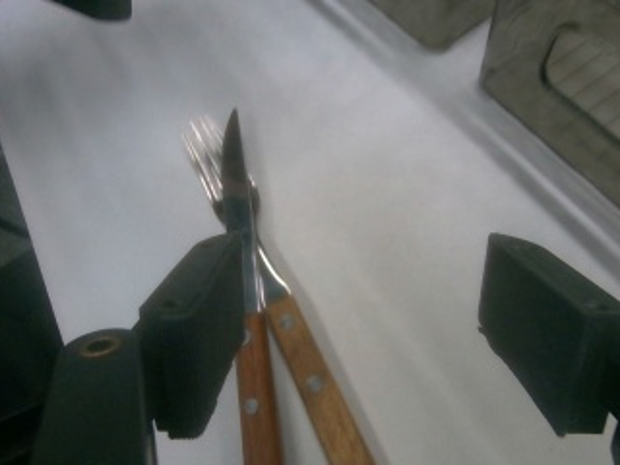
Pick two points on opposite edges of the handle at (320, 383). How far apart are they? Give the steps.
Physical size ≈ 1.3 cm
Edges: (301, 392), (333, 378)
Apparent size = sqrt((333 - 301)^2 + (392 - 378)^2) = 35 px
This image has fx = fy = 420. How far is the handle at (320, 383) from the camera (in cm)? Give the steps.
Distance from the camera = focal length * physical size / apparent size = 420 * 1.3 / 35 = 15.6 cm
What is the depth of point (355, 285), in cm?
18.6
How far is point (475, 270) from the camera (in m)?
0.18
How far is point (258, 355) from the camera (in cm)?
16.9
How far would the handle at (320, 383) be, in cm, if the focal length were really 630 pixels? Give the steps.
Distance from the camera = focal length * physical size / apparent size = 630 * 1.3 / 35 = 23.4 cm
